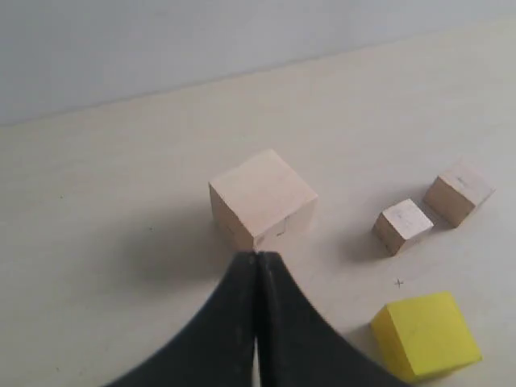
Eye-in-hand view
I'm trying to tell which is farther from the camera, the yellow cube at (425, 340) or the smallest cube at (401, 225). The smallest cube
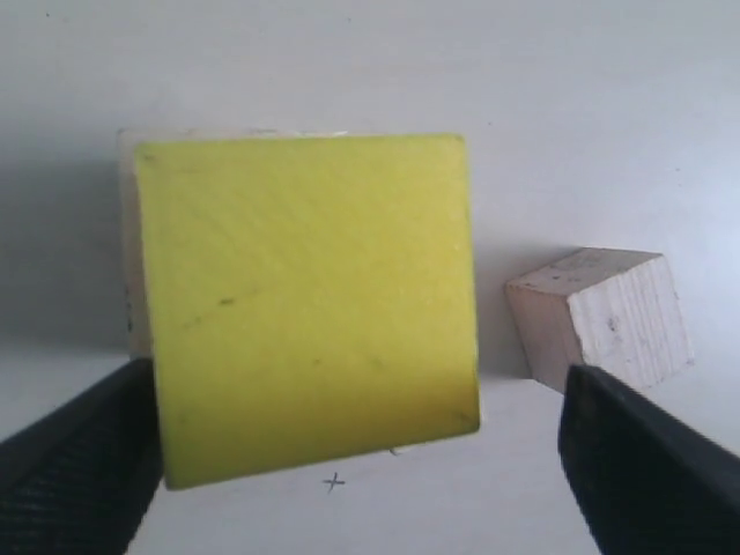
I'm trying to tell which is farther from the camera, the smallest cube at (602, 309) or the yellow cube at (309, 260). The smallest cube
